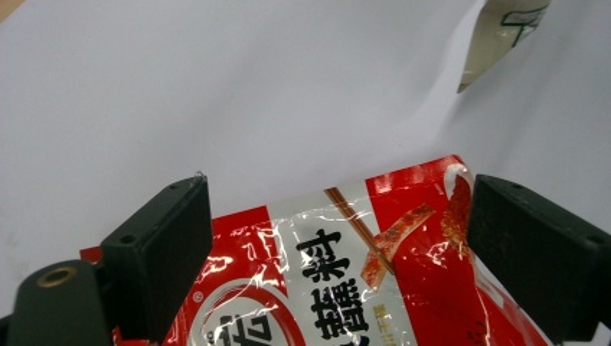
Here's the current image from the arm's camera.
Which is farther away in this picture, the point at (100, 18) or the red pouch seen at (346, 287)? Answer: the point at (100, 18)
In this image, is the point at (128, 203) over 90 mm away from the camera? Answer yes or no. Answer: yes
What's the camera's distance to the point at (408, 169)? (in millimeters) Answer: 173 mm
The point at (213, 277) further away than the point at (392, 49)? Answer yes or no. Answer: no
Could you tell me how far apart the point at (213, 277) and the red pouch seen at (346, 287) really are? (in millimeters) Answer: 73 mm
